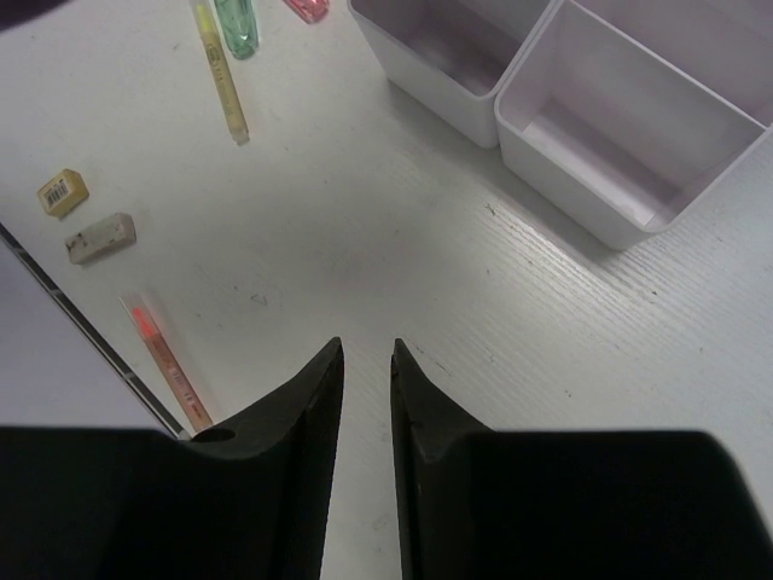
width of the grey eraser at 111,235? 2.4cm
In this picture, how far from the camera is the yellow pen at 208,29? 33.3cm
Compute the norm of the vector from the yellow pen at 208,29 to the grey eraser at 111,235. 16.3cm
